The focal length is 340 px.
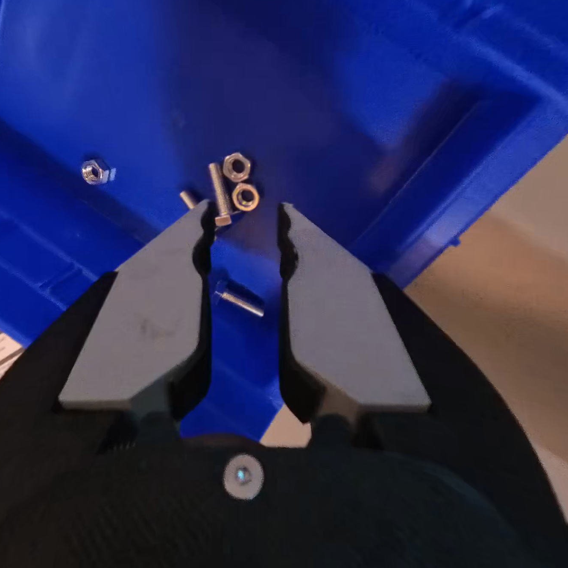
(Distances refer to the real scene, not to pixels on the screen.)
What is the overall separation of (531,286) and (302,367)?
0.19 meters

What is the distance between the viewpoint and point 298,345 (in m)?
0.08

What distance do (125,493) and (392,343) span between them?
57 mm

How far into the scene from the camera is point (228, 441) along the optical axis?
0.618ft

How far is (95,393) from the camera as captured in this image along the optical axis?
0.06 m

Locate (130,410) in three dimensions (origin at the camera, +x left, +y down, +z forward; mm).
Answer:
(29, 23, 64)

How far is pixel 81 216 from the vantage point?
21.9cm

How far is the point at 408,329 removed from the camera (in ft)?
0.28

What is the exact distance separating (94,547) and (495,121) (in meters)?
0.18

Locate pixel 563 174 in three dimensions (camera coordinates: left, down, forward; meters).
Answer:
(-0.136, -0.056, 0.180)

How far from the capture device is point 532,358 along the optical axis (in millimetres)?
233

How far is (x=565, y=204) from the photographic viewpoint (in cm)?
18.7

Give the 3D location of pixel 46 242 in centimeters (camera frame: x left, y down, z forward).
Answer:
(14.5, -2.5, 19.3)

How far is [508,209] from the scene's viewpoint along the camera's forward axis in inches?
7.58

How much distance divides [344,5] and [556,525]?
0.616ft

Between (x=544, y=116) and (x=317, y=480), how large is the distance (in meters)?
0.14

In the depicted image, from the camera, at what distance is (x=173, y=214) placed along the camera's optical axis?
0.22 metres
